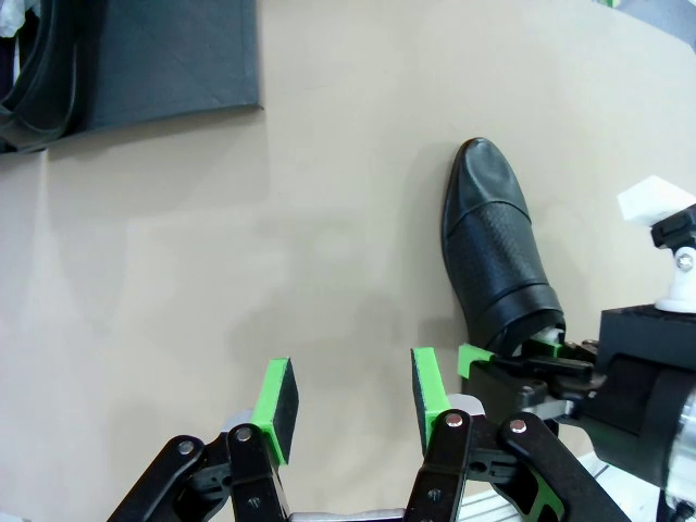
Query: What depth would a depth sensor at the camera report for the point at (x=173, y=476)?
Result: 8.3cm
Query: How far does the camera sit from the point at (x=33, y=257)?
Result: 29.1cm
Query: Which of the two, the point at (x=65, y=485) or the point at (x=619, y=75), is further from the camera?
Result: the point at (x=619, y=75)
Query: From where this photo was taken, how far away is the point at (x=290, y=39)?
Result: 32.6cm
Query: What's the z-distance of the point at (x=215, y=350) from the camera?
Result: 32.3cm
Query: Estimate, in the real 3D scene, the distance from the point at (x=619, y=75) to the point at (x=65, y=485).
Result: 82.6cm
Query: Is the point at (x=157, y=129) at less than 20cm from the camera?
Result: no
